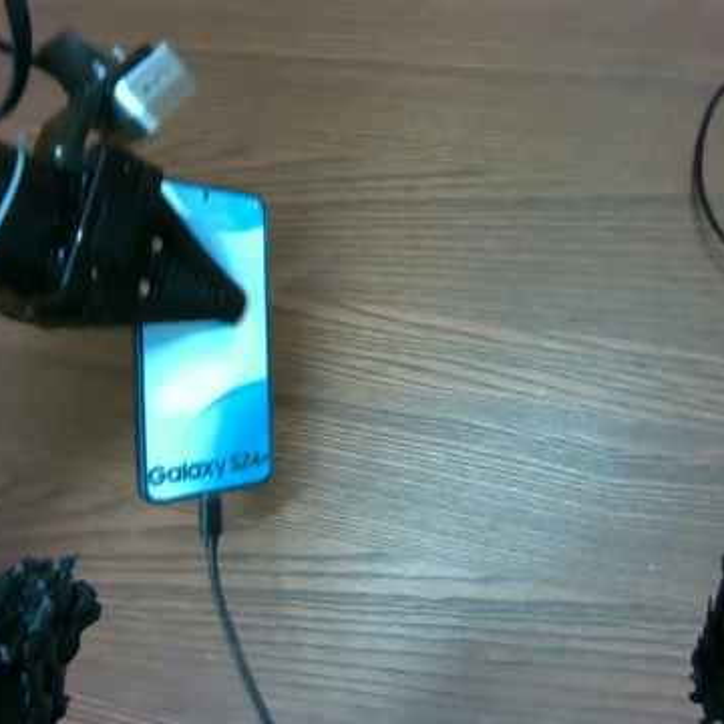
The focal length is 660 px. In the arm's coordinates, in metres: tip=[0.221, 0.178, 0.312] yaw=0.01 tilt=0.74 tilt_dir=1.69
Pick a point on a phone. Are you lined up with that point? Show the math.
Phone: at (206, 455)
Where the gripper would land, going straight down: (450, 571)
Gap right in the image ≈ -0.122 m
Gap up in the image ≈ 0.056 m
Image right, in the arm's axes = (cos(yaw), sin(yaw)) = (cos(0.01), sin(0.01)) = (1.000, 0.010)
Image up, in the arm's axes = (-sin(yaw), cos(yaw)) = (-0.010, 1.000)
Move = gap right × image right + gap up × image up = -0.122 × (1.000, 0.010) + 0.056 × (-0.010, 1.000) = (-0.123, 0.055) m
Target = tip + move = (0.221, 0.178) + (-0.123, 0.055) = (0.098, 0.233) m
Length of the move = √((-0.123)² + 0.055²) = 0.135 m
Lined up (within 0.02 m)? 0.135 ≥ 0.02, so no
